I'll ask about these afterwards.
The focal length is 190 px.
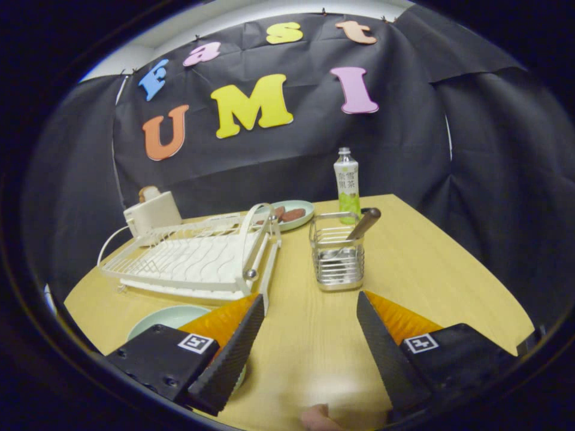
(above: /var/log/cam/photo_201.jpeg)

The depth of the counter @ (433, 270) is 9 in.
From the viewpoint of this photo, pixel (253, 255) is 10 in away.
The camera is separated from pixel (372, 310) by 4 in.
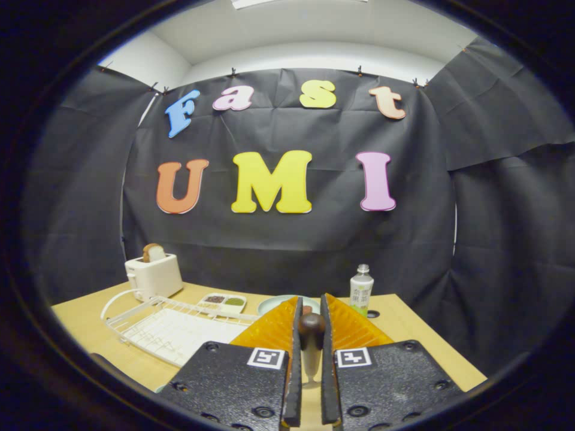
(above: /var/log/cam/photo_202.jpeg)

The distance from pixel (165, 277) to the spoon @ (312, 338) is 26 in.
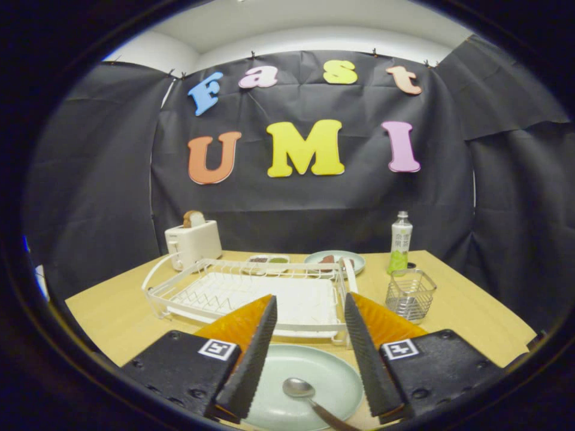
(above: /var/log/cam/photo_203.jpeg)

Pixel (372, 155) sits 30 in from the camera.
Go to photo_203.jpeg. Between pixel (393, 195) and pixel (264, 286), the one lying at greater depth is pixel (393, 195).
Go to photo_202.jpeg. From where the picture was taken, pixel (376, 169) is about 29 in away.
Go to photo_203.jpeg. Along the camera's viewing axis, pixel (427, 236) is 28 in out.
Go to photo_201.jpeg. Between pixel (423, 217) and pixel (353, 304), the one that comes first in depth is pixel (353, 304).
